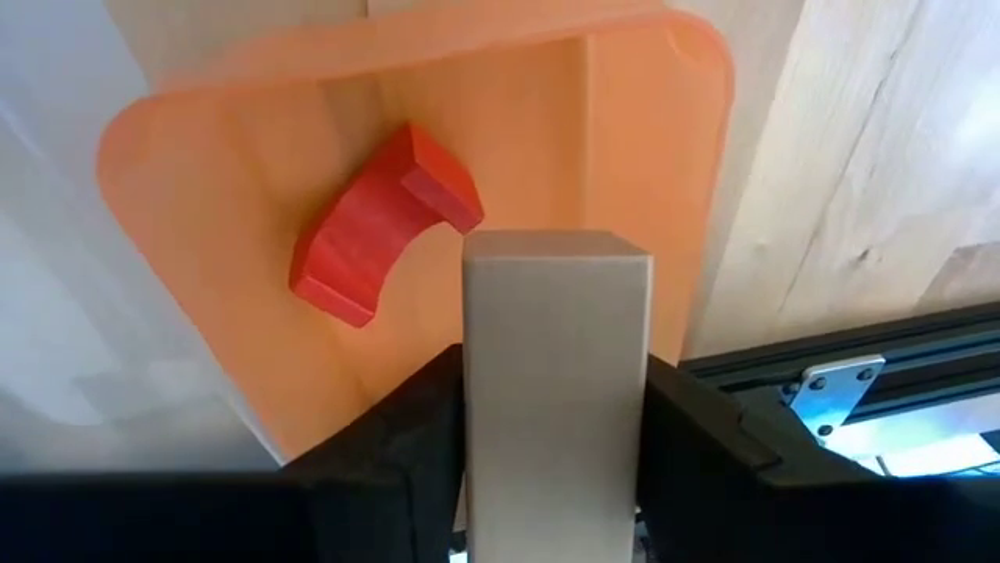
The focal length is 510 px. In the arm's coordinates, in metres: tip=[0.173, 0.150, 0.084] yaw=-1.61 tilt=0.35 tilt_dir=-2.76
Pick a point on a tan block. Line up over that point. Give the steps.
Tan block: pixel (557, 313)
Going straight down, the gripper lands at: (548, 368)
Gap right in the picture ≈ -0.003 m
Gap up in the picture ≈ 0.029 m
Picture right, in the arm's axes = (cos(yaw), sin(yaw)) = (cos(-1.61), sin(-1.61)) = (-0.039, -0.999)
Picture up, in the arm's axes = (-sin(yaw), cos(yaw)) = (0.999, -0.039)
Move = gap right · picture right + gap up · picture up = -0.003 · (-0.039, -0.999) + 0.029 · (0.999, -0.039) = (0.029, 0.002) m
Target = tip + move = (0.173, 0.150) + (0.029, 0.002) = (0.202, 0.152) m
Distance to move = √(0.029² + 0.002²) = 0.029 m
Lined up before the move (within 0.02 m)? 0.029 ≥ 0.02, so no
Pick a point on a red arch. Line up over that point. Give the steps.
Red arch: pixel (383, 219)
Going straight down, the gripper lands at: (548, 368)
Gap right in the picture ≈ -0.039 m
Gap up in the picture ≈ -0.007 m, ignoring height (the point only appears above the landing spot because of the viewpoint)
Picture right, in the arm's axes = (cos(yaw), sin(yaw)) = (cos(-1.61), sin(-1.61)) = (-0.039, -0.999)
Picture up, in the arm's axes = (-sin(yaw), cos(yaw)) = (0.999, -0.039)
Move = gap right · picture right + gap up · picture up = -0.039 · (-0.039, -0.999) + (-0.007) · (0.999, -0.039) = (-0.005, 0.039) m
Target = tip + move = (0.173, 0.150) + (-0.005, 0.039) = (0.168, 0.189) m
Distance to move = √((-0.005)² + 0.039²) = 0.039 m
Lined up before the move (within 0.02 m)? 0.039 ≥ 0.02, so no
